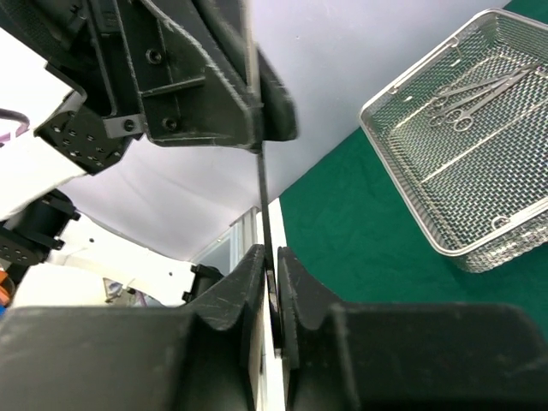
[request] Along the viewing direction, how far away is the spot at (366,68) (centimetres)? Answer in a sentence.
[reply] Seen from the camera, the spot at (366,68) lies at a depth of 63.9 centimetres.
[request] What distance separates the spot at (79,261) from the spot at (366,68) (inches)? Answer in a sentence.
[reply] The actual distance between the spot at (79,261) and the spot at (366,68) is close to 23.0 inches.
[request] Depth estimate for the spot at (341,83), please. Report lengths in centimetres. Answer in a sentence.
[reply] The distance from the camera to the spot at (341,83) is 65.3 centimetres.
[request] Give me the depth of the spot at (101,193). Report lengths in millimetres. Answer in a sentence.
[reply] Measured from the camera, the spot at (101,193) is 768 millimetres away.
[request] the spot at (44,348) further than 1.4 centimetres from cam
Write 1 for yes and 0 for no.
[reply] 1
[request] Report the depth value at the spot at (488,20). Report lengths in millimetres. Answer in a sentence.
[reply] The depth of the spot at (488,20) is 507 millimetres.
